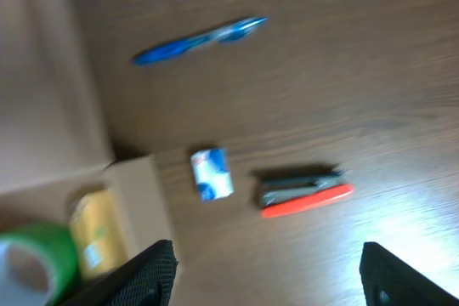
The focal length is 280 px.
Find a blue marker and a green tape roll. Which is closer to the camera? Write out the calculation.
Blue marker: at (232, 32), depth ≈ 29.8 cm
Green tape roll: at (37, 252), depth ≈ 25.3 cm
Compare the depths: 25.3 < 29.8
Closer: green tape roll
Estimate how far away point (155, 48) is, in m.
0.29
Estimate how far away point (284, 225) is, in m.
0.33
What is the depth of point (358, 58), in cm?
32.1
